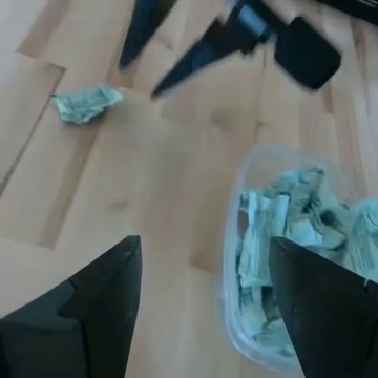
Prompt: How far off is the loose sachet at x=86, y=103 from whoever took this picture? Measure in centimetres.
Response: around 27.1 centimetres

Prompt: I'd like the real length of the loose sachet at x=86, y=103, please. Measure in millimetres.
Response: around 52 millimetres

